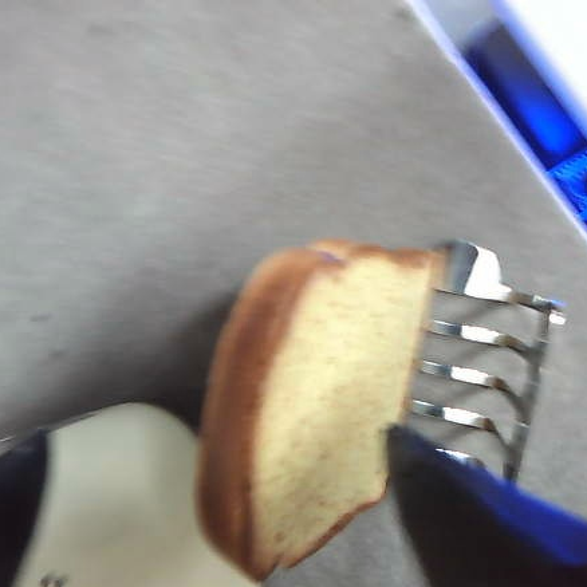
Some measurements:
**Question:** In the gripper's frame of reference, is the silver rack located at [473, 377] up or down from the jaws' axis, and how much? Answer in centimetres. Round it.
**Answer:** 5 cm down

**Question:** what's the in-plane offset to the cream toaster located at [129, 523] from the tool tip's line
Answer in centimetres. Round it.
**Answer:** 3 cm to the left, 8 cm down

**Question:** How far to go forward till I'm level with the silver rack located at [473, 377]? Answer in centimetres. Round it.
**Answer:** Approx. 14 cm

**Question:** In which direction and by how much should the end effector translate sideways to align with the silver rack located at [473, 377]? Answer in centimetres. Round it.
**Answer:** 11 cm to the right

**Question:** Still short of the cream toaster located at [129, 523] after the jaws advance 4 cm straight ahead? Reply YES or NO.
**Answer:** YES

